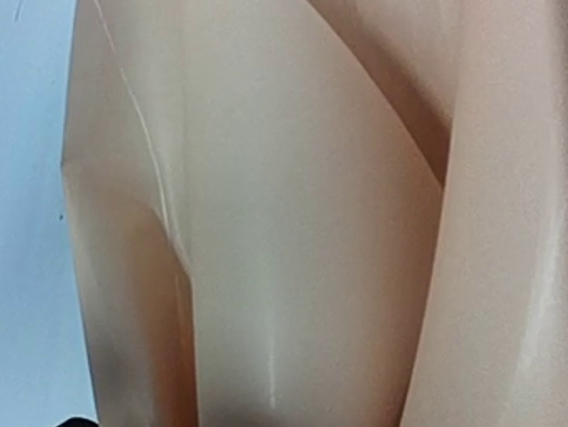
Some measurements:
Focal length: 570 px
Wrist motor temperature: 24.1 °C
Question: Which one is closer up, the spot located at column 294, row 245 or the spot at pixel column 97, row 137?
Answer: Going with the spot located at column 294, row 245.

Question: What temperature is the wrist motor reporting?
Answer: 24.1 °C

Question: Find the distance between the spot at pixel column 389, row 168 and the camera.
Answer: About 83 mm from the camera.

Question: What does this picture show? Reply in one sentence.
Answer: It shows a close-up of smooth, pale beige curved and folded surfaces, with a light blue area along the left side.

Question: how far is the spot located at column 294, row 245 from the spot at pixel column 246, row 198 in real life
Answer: 11 mm or so.

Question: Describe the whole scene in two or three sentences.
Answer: Most of the view is taken up by pale beige, slightly glossy surfaces that curve and overlap, with darker brownish shading where they meet. A plain light blue area runs down the left side, and a small dark shape shows at the bottom left. The view is so close that it's hard to say what the beige object is.

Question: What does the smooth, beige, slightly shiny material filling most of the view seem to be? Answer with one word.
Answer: Plastic

